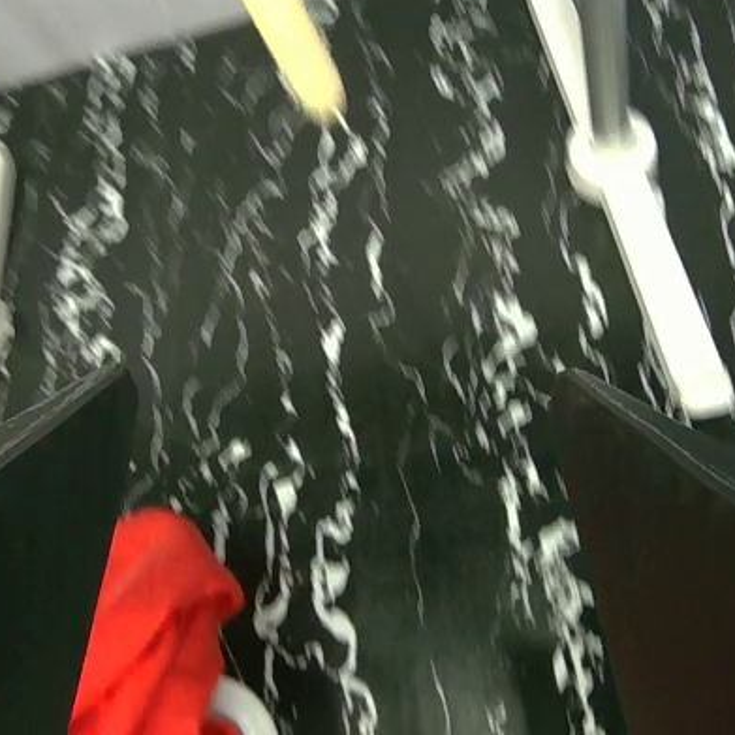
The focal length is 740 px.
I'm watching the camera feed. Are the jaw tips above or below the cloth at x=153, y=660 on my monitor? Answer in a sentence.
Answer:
The jaw tips appear above the cloth at x=153, y=660 in the photo.
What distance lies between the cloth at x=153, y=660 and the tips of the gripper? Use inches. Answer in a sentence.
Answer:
Right now, the cloth at x=153, y=660 is 9.8 inches from the gripper tips.
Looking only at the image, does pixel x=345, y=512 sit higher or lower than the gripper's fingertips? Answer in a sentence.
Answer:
In the image, pixel x=345, y=512 appears lower than the gripper's fingertips.
